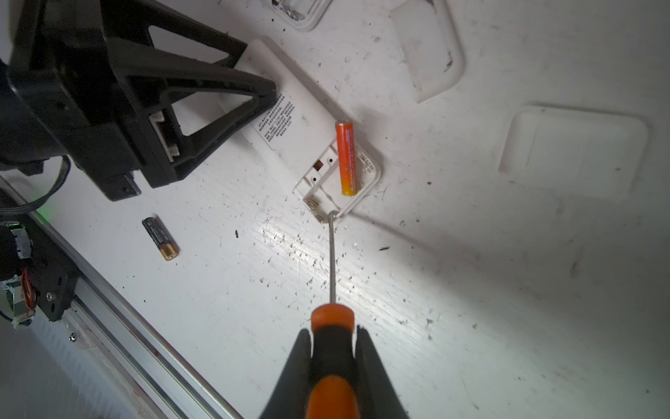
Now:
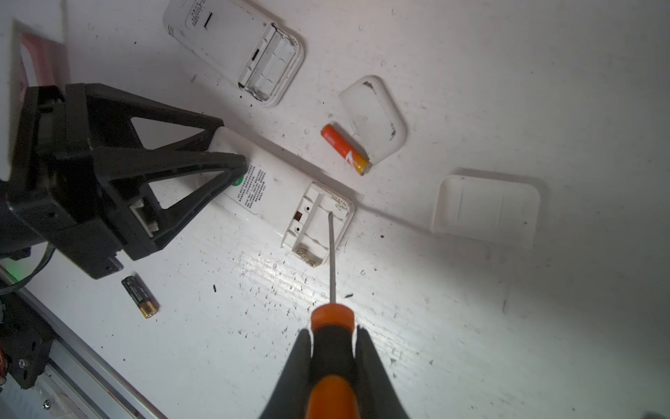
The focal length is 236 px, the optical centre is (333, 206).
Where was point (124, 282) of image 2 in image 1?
[144, 222]
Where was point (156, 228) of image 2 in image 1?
[177, 153]
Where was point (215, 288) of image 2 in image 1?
[237, 234]
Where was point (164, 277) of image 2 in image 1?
[185, 220]
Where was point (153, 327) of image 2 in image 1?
[173, 270]
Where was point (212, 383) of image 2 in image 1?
[231, 330]
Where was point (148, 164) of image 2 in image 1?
[169, 67]
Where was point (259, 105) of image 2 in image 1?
[294, 29]
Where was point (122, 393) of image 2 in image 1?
[143, 333]
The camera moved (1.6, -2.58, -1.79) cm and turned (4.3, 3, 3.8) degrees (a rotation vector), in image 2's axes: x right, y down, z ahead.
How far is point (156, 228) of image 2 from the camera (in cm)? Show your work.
Match in image 1: (177, 153)
Lens distortion: small
With the camera's turn undone = (177, 153) rotated by (-4.3, -3, -3.8) degrees = (158, 181)
Parallax in y = 181 - 228 = -47 px
Pixels from centre = 181 - 206 = -25 px
Depth = (focal length * move down - pixels from centre * move ahead) / parallax = (236 * (-2.58) - (-25) * (-1.79)) / (-47) = (-608.88 - 44.75) / (-47) = -653.63 / (-47) = 13.9 cm
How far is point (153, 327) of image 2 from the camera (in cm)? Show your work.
Match in image 1: (173, 270)
Lens distortion: small, but non-square pixels can throw off triangulation
Depth ~ 22.6 cm
